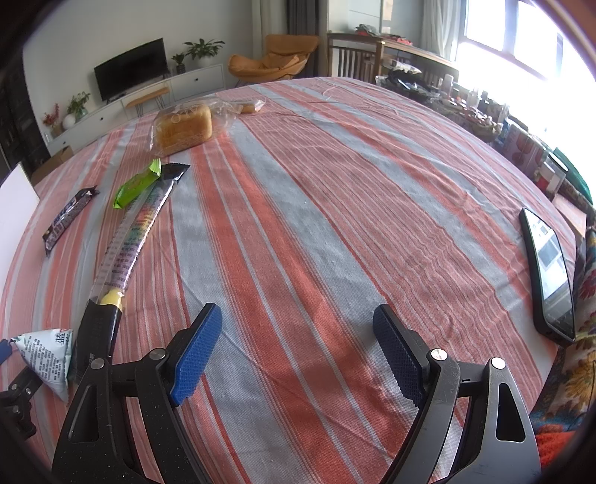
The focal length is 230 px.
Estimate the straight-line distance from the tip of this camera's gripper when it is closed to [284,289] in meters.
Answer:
0.014

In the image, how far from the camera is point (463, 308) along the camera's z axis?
0.118 meters

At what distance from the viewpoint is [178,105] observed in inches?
9.09

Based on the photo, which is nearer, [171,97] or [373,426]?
[373,426]

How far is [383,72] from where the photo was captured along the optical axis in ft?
4.380

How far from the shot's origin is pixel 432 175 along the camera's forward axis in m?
0.209

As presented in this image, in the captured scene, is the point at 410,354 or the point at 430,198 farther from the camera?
the point at 430,198

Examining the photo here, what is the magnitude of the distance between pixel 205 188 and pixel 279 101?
269 millimetres

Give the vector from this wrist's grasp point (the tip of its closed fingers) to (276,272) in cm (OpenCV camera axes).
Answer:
(-1.3, -2.1, 1.1)

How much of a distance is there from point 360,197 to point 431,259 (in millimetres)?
78

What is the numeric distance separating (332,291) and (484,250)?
0.466 ft

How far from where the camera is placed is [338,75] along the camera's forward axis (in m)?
1.773

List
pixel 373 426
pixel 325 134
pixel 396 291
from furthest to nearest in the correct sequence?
pixel 325 134, pixel 396 291, pixel 373 426

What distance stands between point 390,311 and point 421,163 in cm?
20.6

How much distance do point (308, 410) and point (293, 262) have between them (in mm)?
89

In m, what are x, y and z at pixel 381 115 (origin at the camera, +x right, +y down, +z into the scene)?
(0.147, -0.224, 0.322)

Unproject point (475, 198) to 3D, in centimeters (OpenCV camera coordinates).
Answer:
(19.7, -5.3, 18.9)

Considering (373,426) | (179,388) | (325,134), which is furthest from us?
(325,134)

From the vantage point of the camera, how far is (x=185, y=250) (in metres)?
0.152

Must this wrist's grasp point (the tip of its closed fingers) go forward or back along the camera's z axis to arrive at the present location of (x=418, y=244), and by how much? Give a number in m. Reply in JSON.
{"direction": "forward", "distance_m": 0.023}

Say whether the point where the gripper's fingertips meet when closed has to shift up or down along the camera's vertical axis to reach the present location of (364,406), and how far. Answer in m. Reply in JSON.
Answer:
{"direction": "down", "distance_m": 0.043}

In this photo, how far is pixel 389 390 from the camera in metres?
0.094

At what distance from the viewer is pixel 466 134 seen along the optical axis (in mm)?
316

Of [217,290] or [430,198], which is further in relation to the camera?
[430,198]

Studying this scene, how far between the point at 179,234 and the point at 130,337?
8.6 centimetres

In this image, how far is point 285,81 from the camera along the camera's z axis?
0.489 metres

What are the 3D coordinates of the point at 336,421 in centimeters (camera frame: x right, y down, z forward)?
(2.0, 8.5, 8.6)
